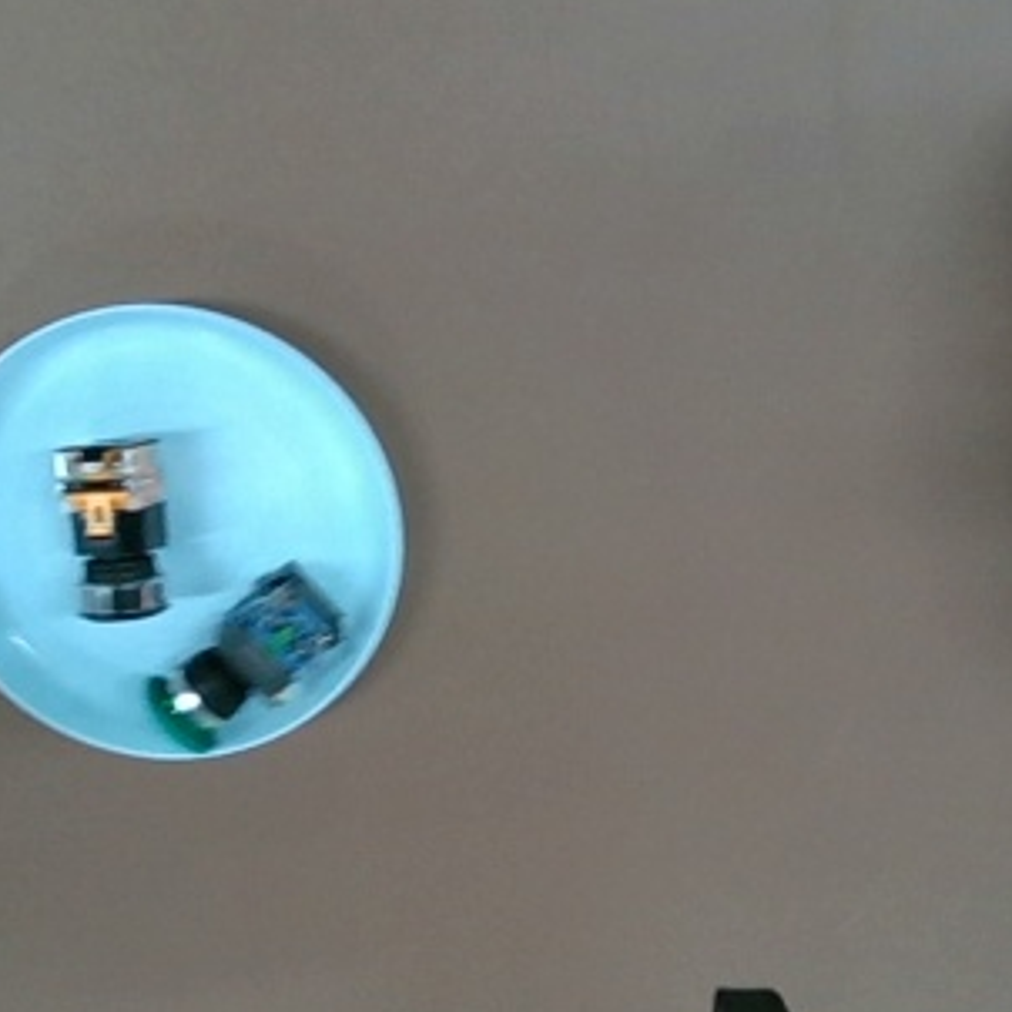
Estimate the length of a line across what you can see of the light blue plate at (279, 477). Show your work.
Physical size ≈ 18.2 cm
Opposite edges: (164, 306), (164, 759)
Size in pixels = 759 − 306 = 453 px
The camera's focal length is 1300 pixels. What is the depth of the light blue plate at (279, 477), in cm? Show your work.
Depth = focal length × physical size ÷ size in pixels = 1300 × 18.2 ÷ 453 = 52.2 cm
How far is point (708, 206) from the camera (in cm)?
47.8
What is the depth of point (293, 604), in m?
0.503
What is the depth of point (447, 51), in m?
0.462
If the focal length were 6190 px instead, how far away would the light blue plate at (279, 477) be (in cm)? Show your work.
Depth = focal length × physical size ÷ size in pixels = 6190 × 18.2 ÷ 453 = 248.7 cm
